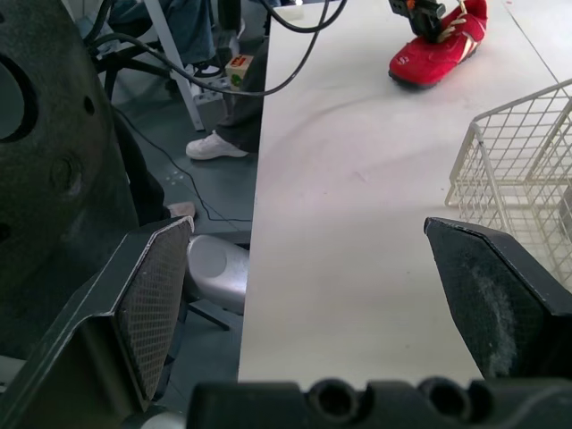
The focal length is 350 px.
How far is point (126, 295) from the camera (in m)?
0.063
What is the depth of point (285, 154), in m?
0.426
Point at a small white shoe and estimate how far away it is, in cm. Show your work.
Position in the image: (209, 147)
Edges: (215, 132), (216, 156)
Apparent size = sqrt((216 - 215)**2 + (156 - 132)**2) = 24 px
Actual size ~ 10.0 cm
Distance = focal length * actual size / apparent size = 350 * 10.0 / 24 = 145.8 cm
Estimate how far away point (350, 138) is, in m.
0.429
